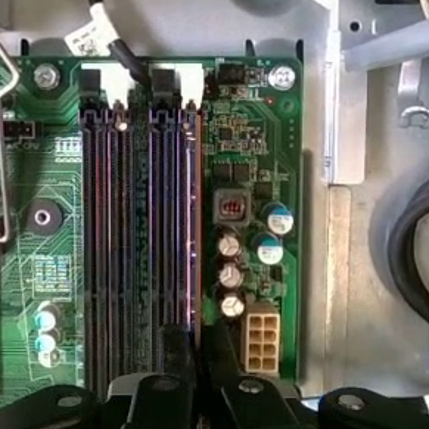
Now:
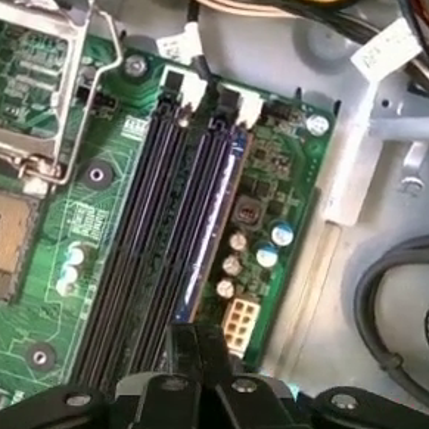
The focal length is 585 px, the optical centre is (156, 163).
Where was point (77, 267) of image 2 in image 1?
[52, 332]
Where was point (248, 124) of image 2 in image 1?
[196, 104]
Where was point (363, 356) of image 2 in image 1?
[420, 327]
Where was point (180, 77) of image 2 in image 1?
[96, 74]
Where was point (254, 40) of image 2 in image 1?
[177, 2]
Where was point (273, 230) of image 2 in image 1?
[268, 218]
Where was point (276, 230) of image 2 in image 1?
[271, 217]
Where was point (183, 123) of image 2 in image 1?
[121, 126]
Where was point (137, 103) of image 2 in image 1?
[63, 120]
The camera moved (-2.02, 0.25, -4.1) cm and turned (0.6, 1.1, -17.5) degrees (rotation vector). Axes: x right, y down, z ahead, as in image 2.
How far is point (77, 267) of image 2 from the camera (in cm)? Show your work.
In image 1: (52, 332)
Lens distortion: small
With the camera's turn undone = (52, 332) rotated by (-0.6, -1.1, 17.5) degrees = (-7, 298)
Parallax in x = -7 - 77 = -84 px
Pixels from centre = -7 - 156 = -163 px
Depth = (focal length * move right - pixels from centre * move ahead) / parallax = (585 * (-2.02) - (-163) * (-4.1)) / (-84) = (-1181.7 - 668.3) / (-84) = -1850 / (-84) = 22.0 cm
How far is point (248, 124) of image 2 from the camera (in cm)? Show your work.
In image 1: (196, 104)
Lens distortion: small
With the camera's turn undone = (196, 104) rotated by (-0.6, -1.1, 17.5) degrees = (200, 123)
Parallax in x = 200 - 248 = -48 px
Pixels from centre = 200 - 156 = 44 px
Depth = (focal length * move right - pixels from centre * move ahead) / parallax = (585 * (-2.02) - 44 * (-4.1)) / (-48) = (-1181.7 - (-180.4)) / (-48) = -1001.3 / (-48) = 20.9 cm
